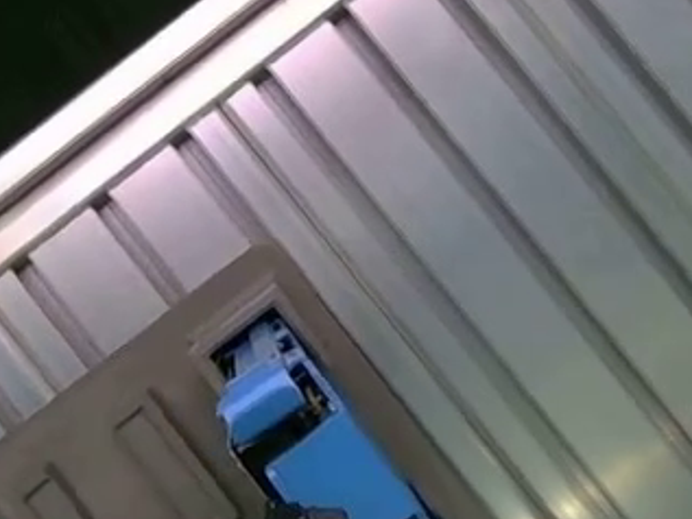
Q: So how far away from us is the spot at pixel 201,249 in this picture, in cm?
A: 33.4 cm.
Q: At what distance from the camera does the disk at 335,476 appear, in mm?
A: 187 mm.
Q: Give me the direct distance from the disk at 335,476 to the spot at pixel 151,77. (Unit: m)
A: 0.198 m.
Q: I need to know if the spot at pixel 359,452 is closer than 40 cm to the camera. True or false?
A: True.
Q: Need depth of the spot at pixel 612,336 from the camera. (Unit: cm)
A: 35.6 cm.
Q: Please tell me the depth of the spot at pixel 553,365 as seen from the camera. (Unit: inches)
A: 13.9 in.
